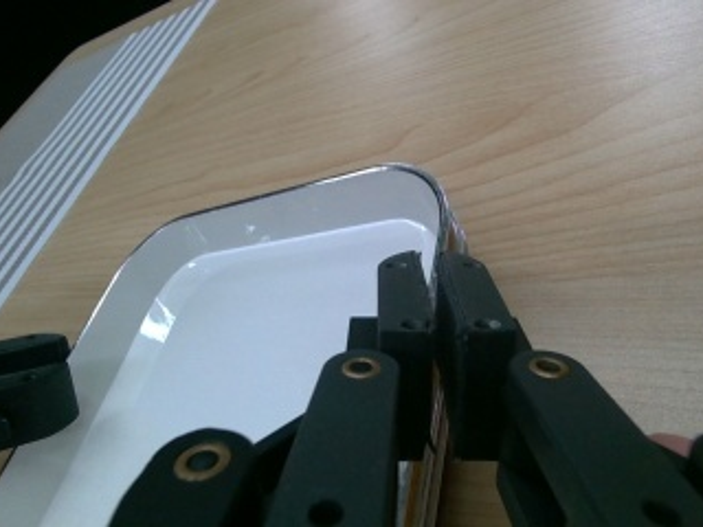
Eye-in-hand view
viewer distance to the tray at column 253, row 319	183mm
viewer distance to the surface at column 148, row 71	463mm
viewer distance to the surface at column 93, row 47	647mm
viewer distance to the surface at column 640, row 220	134mm
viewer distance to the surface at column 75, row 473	182mm
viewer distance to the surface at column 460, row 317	77mm
